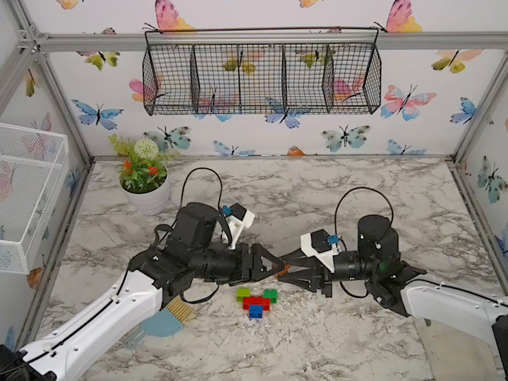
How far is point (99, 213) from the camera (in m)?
1.100
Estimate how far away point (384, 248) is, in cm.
66.1
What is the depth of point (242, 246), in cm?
67.7
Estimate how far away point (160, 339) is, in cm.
88.0
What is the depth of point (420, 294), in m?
0.610
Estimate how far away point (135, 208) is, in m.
1.094
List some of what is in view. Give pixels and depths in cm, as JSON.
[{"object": "white mesh basket", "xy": [2, 196], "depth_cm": 88.0}, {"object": "black wire basket", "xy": [271, 69], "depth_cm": 99.1}, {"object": "green artificial plant", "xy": [143, 168], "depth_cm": 99.3}]
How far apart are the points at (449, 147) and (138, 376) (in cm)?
110.7
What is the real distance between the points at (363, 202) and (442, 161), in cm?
32.1
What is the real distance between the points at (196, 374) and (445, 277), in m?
0.643
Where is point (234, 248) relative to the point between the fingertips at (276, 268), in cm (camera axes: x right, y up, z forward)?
-7.8, 4.6, -4.7
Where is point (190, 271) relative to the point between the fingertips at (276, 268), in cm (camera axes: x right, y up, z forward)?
-14.1, 2.3, -14.0
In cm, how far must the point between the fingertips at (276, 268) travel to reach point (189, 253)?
20.5
